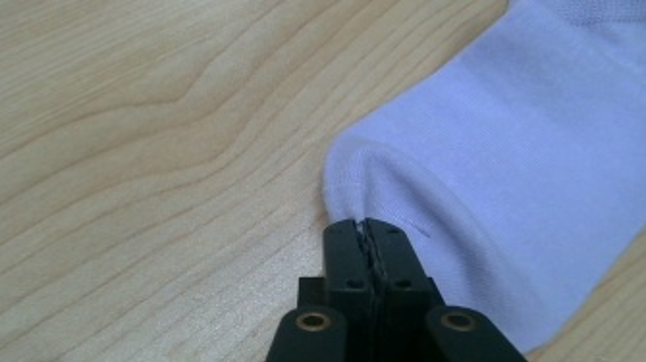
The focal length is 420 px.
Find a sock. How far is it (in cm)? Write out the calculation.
Location: (521, 160)
Edge pixels: (457, 58), (640, 229)
Size in the image = √((640 − 457)² + (229 − 58)²) = 250 px
Actual size ≈ 7.4 cm
Depth = focal length × actual size ÷ size in the image = 420 × 7.4 ÷ 250 = 12.4 cm
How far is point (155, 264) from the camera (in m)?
0.11
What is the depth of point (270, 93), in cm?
13.3
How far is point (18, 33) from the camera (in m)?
0.13
